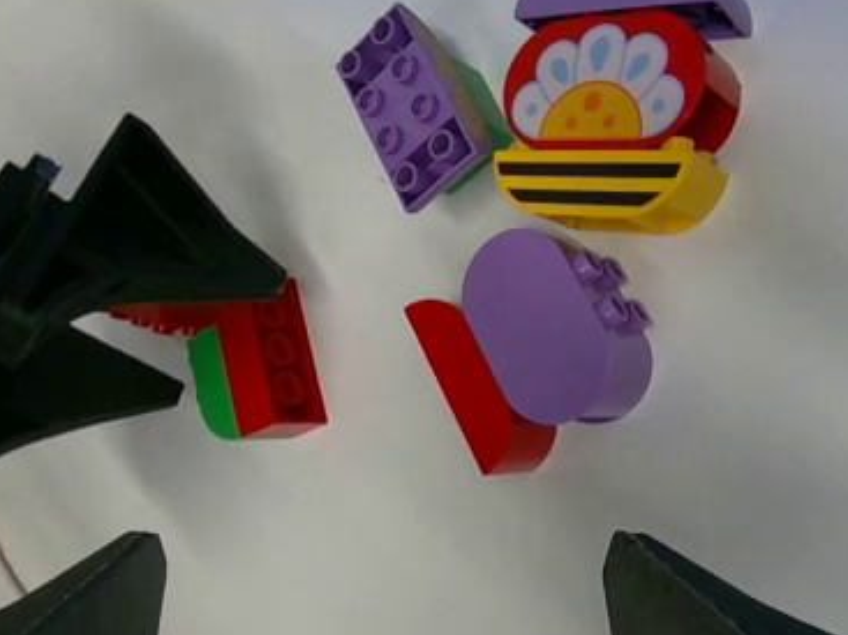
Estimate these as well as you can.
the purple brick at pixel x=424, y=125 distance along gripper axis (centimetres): 18.1
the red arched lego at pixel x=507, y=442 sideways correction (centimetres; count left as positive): -3.7
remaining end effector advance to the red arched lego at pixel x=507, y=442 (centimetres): 9.9
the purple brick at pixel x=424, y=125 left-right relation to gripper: right
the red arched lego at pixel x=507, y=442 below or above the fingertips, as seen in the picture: above
